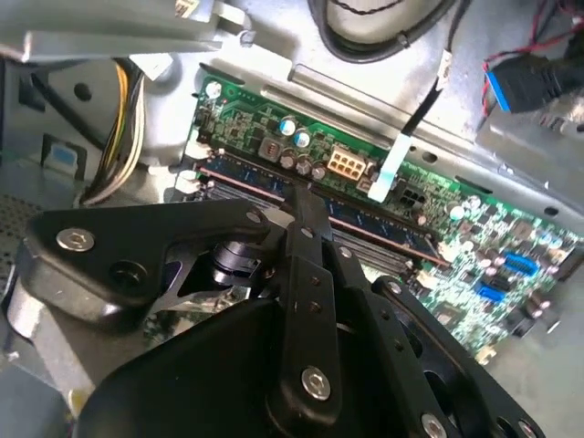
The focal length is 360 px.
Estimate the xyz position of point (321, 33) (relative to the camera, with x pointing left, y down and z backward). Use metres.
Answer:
(-0.015, -0.093, -0.180)

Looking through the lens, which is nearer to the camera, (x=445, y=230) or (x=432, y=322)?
(x=432, y=322)

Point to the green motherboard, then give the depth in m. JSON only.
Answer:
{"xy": [474, 236], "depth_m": 0.217}

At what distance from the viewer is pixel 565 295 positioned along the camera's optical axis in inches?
8.67

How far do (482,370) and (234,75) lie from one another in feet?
0.566

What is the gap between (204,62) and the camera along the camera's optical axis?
0.630 ft

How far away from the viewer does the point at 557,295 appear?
8.84 inches

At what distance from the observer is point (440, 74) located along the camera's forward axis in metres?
0.170

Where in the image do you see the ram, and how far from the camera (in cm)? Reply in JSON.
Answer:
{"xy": [365, 217], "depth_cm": 19.4}

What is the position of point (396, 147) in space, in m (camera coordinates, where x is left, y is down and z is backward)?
(-0.053, -0.036, -0.181)

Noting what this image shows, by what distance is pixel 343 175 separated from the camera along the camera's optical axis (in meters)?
0.194

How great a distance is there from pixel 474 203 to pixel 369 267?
2.78 inches

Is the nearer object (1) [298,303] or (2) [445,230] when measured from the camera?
(1) [298,303]

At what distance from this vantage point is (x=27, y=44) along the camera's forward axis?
2.39 inches

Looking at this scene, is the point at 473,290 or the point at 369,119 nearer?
the point at 369,119

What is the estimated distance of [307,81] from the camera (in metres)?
0.197

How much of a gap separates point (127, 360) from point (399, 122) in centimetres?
18.4

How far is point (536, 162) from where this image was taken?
15.0 cm

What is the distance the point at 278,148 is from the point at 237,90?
3.7 cm
